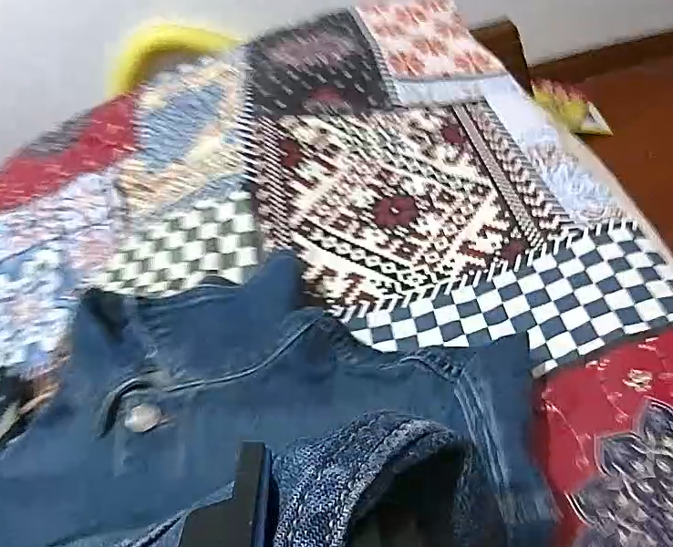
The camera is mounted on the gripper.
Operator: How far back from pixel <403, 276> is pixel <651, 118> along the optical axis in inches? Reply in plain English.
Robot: Close to 30.8 inches.
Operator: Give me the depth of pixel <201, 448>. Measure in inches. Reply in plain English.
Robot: Its depth is about 11.5 inches.
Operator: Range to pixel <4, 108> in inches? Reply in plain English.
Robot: It's 52.1 inches away.
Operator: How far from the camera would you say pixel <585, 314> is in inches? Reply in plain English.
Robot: Around 12.2 inches.
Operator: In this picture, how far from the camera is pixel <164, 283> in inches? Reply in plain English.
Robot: I'd say 16.9 inches.
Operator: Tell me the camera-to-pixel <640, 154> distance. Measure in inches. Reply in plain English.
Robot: 44.2 inches, roughly.
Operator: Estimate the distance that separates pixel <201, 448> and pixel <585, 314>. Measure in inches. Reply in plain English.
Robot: approx 9.2 inches
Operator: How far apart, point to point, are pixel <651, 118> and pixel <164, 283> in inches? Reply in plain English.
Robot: 49.0 inches or so.
